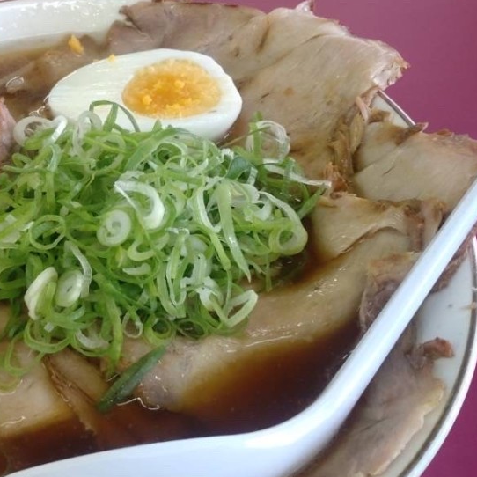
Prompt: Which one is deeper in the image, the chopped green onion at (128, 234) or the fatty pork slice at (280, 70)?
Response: the fatty pork slice

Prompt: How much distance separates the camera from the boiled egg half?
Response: 35.1 cm

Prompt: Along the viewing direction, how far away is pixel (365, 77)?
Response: 33.4 cm

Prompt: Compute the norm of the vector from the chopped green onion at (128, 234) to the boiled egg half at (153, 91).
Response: 7.0 cm

